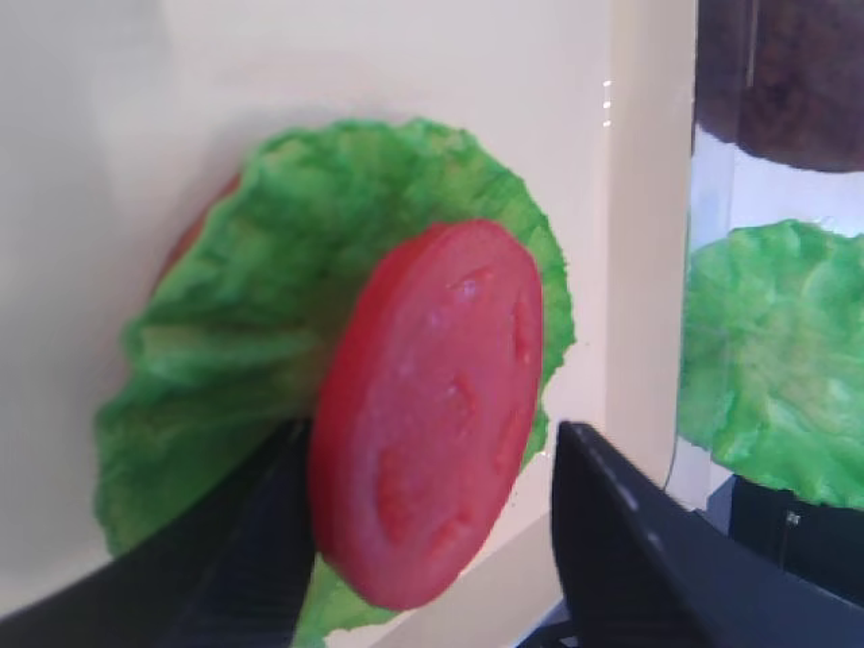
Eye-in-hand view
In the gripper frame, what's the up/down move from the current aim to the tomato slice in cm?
0.6 centimeters up
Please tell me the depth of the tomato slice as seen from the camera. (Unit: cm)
11.9 centimeters
